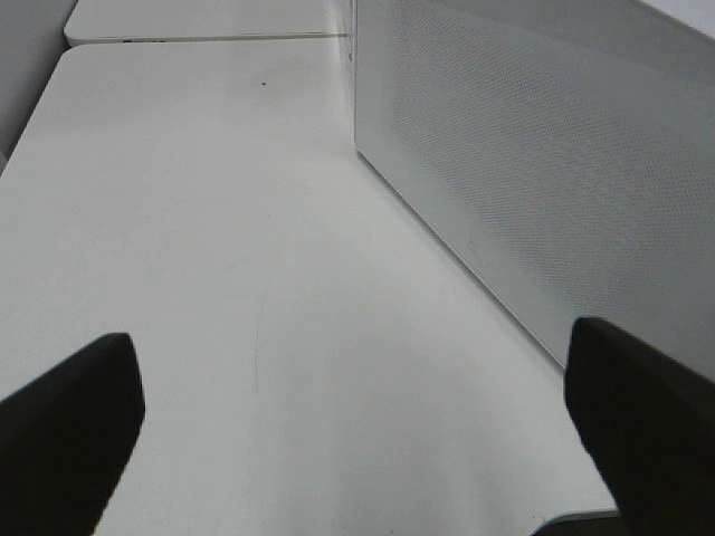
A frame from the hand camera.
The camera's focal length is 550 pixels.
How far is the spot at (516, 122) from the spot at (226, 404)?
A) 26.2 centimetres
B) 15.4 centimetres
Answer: A
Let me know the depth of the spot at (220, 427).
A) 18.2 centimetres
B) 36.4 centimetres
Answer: B
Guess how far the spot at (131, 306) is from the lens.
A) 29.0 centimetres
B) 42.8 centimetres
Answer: B
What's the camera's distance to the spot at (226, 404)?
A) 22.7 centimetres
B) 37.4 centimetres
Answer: B
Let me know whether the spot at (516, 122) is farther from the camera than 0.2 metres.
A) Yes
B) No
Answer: A
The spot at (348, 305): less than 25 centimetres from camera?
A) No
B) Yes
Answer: A
